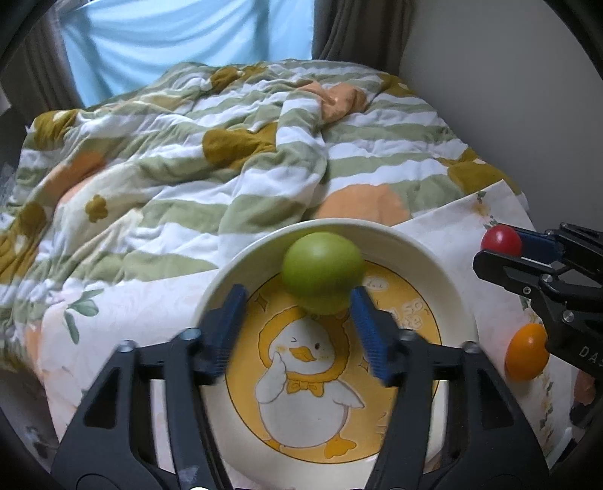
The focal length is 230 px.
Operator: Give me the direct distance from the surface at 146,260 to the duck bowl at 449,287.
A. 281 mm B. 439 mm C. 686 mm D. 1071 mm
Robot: B.
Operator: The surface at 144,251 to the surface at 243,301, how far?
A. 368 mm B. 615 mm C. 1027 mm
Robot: A.
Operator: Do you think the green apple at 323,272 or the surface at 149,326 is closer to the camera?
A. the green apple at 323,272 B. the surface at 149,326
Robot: A.
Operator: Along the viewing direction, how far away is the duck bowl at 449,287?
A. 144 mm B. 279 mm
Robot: A.
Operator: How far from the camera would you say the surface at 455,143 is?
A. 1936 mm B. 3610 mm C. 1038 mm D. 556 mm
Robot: D.
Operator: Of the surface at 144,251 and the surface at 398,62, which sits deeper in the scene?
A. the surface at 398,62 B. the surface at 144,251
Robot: A.
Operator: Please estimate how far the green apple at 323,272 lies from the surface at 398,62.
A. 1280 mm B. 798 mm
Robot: A.
